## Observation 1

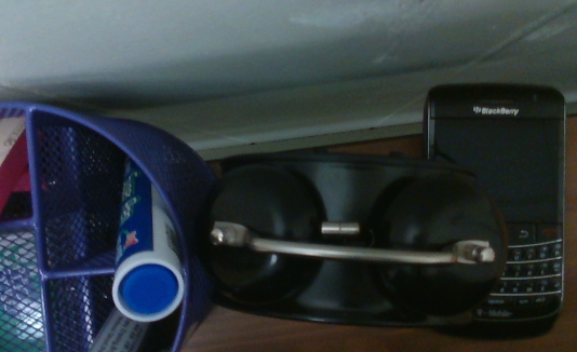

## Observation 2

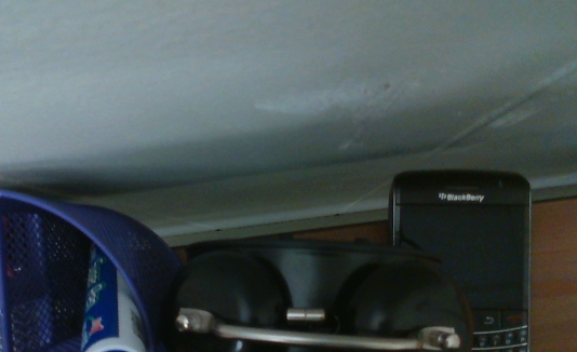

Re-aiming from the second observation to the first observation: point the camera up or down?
Down
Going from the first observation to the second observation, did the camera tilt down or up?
Up
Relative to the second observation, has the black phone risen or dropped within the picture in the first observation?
Risen
